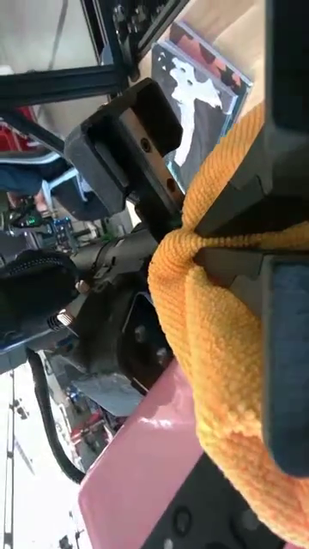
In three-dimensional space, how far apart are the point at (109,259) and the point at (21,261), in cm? 4.6
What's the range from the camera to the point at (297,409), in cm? 3.6
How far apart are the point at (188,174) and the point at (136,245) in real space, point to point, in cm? 32.0
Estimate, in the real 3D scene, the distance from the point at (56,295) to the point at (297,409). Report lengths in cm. 13.3
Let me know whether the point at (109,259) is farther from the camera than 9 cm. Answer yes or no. yes
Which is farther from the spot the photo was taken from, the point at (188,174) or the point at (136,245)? point at (188,174)
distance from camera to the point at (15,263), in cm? 14.1
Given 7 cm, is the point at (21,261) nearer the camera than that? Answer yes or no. no
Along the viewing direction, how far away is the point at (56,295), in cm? 14.8
